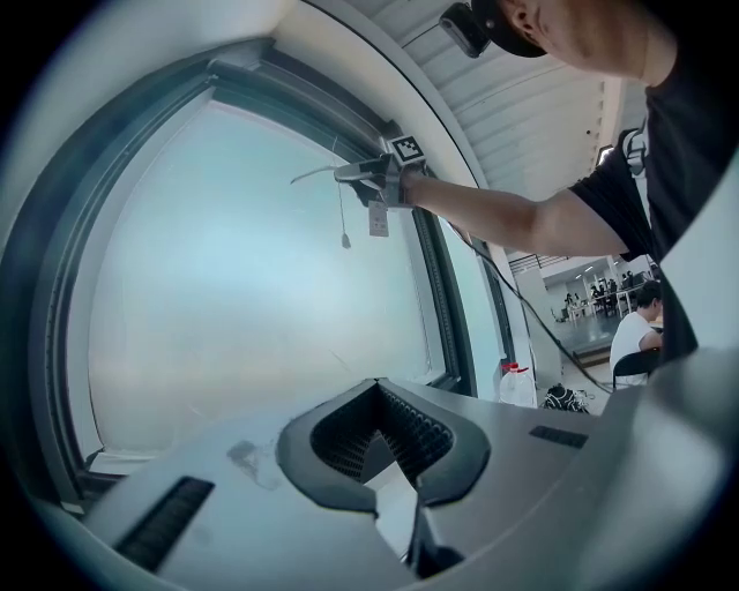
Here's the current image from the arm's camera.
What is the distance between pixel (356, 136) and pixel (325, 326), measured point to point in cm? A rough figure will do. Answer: 56
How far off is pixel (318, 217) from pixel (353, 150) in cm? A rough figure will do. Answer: 28
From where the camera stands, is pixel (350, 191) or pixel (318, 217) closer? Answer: pixel (318, 217)
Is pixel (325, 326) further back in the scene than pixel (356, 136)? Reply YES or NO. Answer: NO
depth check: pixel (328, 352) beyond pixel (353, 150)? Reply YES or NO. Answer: NO
